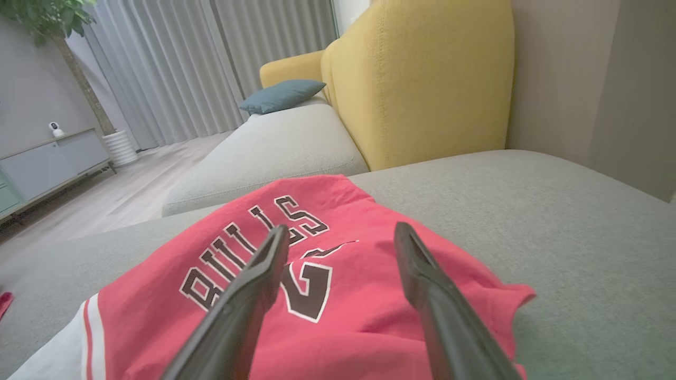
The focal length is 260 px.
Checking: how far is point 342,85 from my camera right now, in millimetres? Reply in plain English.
Point 342,85 has a depth from the camera of 1015mm.

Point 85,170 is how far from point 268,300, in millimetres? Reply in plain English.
Going straight from point 268,300 to point 85,170 covers 3239mm.

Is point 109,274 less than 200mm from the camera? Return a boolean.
false

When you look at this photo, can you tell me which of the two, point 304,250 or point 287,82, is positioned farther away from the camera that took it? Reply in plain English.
Comparing point 287,82 and point 304,250, the more distant object is point 287,82.

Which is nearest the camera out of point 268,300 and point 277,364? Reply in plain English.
Between point 268,300 and point 277,364, the one closer to the camera is point 268,300.

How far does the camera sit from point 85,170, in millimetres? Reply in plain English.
The distance from the camera to point 85,170 is 2318mm.

